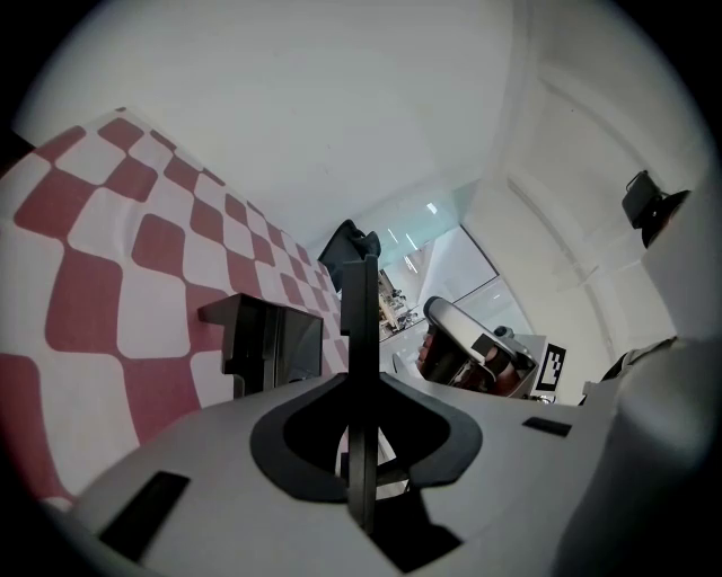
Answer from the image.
- Who's closer to the camera, the dark boxy block seen at column 262, row 344 or the spot at pixel column 285, row 234?
- The dark boxy block seen at column 262, row 344
- From this vantage point, how far off is the spot at pixel column 349, row 311? No need to be exact. Write numbers in words.
- Eleven centimetres
- 21 centimetres: is the spot at pixel column 345, row 307 farther than that from the camera? Write 1 for yes and 0 for no.
- 0
- is the spot at pixel column 240, row 308 closer than 23 centimetres to the camera
Write 1 for yes and 0 for no.
- 1
- Depth estimate for the spot at pixel column 407, row 249, please. No need to be exact. Write numbers in words.
- One hundred ninety-nine centimetres
- Compute the depth of the spot at pixel column 414, row 276 in camera coordinates. No need to be exact. Write numbers in words.
- Two hundred ninety-two centimetres
